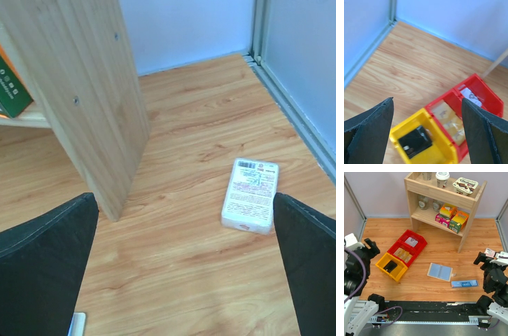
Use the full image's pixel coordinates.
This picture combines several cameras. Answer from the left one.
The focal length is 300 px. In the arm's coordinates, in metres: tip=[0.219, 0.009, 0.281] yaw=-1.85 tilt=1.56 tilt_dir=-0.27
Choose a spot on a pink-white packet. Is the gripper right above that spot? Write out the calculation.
Pink-white packet: pixel (250, 194)
Spot straight below the gripper: (203, 323)
Gap right in the image ~ 0.075 m
Gap up in the image ~ 0.164 m
Image right, in the arm's axes = (cos(yaw), sin(yaw)) = (cos(-1.85), sin(-1.85)) = (-0.276, -0.961)
Image up, in the arm's axes = (-sin(yaw), cos(yaw)) = (0.961, -0.276)
Move = gap right * image right + gap up * image up = 0.075 * (-0.276, -0.961) + 0.164 * (0.961, -0.276) = (0.137, -0.117) m
Target = tip + move = (0.219, 0.009) + (0.137, -0.117) = (0.356, -0.108) m
Distance to move = sqrt(0.137**2 + (-0.117)**2) = 0.180 m
Lined up (within 0.02 m)? 0.180 >= 0.02, so no
